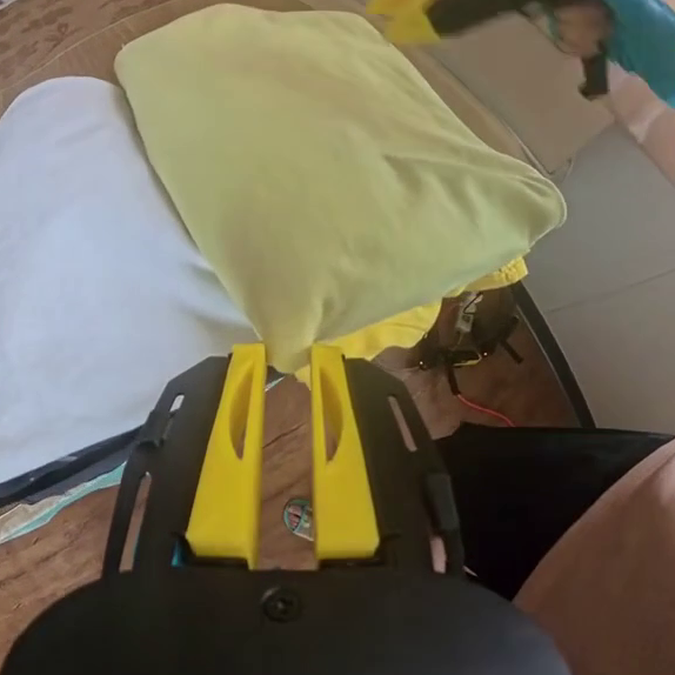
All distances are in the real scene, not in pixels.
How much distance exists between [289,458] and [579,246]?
1.44 meters

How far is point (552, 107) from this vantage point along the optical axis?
20.65 inches

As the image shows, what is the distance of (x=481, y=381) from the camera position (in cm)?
142.2

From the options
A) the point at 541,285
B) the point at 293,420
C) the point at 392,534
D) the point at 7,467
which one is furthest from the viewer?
the point at 541,285

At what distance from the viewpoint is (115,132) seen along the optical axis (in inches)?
8.18

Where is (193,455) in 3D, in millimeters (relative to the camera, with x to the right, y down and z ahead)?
(-35, 29, 74)

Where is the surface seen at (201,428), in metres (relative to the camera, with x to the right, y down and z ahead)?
(-0.036, 0.024, 0.081)

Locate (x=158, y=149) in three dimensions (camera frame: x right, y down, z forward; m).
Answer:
(-0.139, -0.153, 0.217)

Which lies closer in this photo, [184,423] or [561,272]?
[184,423]

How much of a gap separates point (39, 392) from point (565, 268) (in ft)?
5.63

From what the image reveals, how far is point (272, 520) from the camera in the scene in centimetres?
98.9

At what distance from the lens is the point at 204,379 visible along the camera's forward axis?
0.315 ft

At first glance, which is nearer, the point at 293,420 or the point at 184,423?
the point at 184,423

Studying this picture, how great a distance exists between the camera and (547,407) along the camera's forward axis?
5.092 ft

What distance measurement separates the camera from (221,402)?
3.53 inches

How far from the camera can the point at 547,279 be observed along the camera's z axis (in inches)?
54.92

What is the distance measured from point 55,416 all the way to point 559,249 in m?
1.67

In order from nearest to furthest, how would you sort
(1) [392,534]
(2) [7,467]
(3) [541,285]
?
(1) [392,534] < (2) [7,467] < (3) [541,285]

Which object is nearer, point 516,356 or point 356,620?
point 356,620

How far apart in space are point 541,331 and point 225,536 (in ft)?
6.02

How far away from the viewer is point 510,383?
1.48 meters

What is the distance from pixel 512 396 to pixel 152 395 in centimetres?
161.0

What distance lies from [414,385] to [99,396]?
122.5cm
